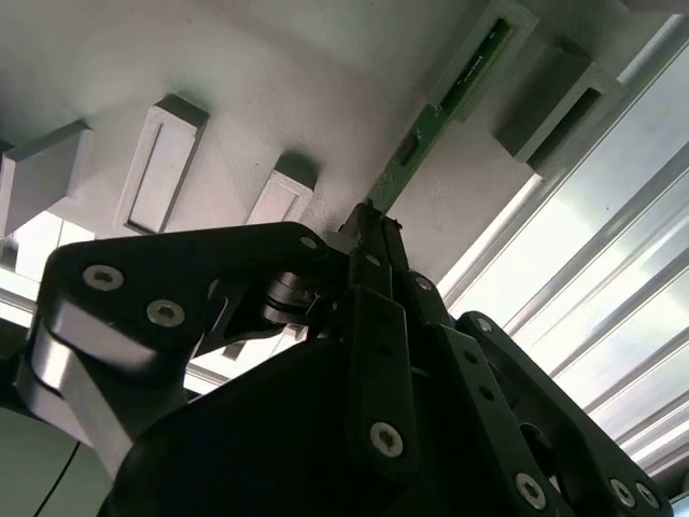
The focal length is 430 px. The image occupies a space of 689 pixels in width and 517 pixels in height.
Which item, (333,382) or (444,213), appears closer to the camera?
(333,382)

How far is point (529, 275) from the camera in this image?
203mm

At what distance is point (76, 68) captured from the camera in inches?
6.01

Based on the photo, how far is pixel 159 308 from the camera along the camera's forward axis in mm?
74

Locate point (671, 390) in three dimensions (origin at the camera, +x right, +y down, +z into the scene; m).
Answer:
(0.187, 0.077, 0.240)

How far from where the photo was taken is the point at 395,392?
76 millimetres

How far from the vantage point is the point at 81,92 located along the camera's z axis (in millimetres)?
157

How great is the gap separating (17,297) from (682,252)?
1.084ft

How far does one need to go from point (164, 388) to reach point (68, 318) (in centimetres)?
1.9

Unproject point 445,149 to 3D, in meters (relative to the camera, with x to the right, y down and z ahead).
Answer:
(0.039, -0.041, 0.165)

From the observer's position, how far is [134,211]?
0.566ft

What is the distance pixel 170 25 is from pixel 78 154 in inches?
2.55

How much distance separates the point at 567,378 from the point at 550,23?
0.185m

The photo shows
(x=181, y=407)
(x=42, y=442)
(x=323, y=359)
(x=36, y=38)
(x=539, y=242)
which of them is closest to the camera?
(x=181, y=407)

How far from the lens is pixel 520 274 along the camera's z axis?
0.203 metres

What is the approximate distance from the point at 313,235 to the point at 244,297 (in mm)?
28

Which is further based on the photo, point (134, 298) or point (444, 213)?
point (444, 213)

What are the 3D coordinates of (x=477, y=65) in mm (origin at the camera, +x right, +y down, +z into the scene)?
(41, -57, 128)

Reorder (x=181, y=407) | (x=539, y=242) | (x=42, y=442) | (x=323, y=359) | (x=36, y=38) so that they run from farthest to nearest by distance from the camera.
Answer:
(x=42, y=442) > (x=539, y=242) > (x=36, y=38) > (x=323, y=359) > (x=181, y=407)

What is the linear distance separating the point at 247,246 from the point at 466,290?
0.136 metres

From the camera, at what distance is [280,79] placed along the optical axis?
0.500 ft

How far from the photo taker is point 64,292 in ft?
0.225
